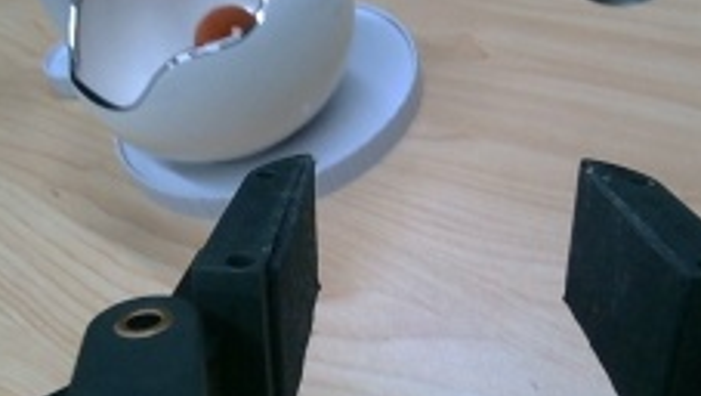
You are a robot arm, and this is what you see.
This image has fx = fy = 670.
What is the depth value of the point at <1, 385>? about 11.4 inches
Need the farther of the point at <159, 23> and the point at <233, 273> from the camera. the point at <159, 23>
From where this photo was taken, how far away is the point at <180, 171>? about 13.1 inches
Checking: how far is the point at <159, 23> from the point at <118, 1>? about 0.9 inches
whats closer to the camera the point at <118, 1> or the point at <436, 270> the point at <436, 270>
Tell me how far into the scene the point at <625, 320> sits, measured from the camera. about 3.4 inches
